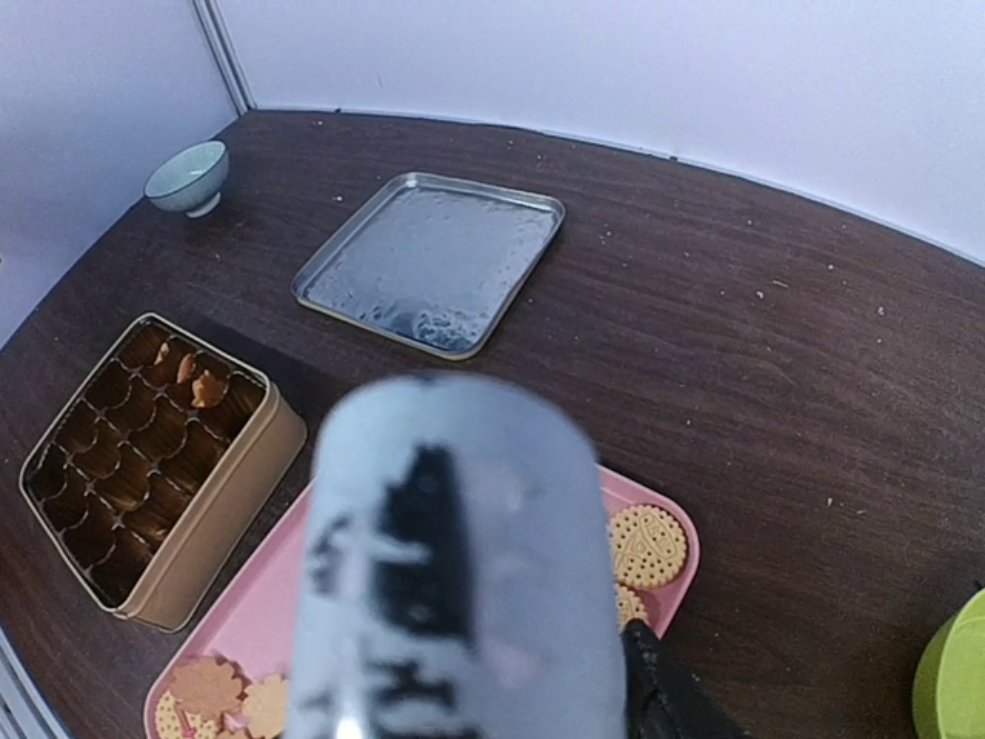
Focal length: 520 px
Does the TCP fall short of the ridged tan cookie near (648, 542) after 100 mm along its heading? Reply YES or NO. YES
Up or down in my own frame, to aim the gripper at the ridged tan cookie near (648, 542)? down
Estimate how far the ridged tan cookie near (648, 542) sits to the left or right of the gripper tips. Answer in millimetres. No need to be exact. 77 mm right
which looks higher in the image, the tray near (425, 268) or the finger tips the tray near (425, 268)
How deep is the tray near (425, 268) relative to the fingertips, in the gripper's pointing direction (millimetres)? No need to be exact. 355 mm
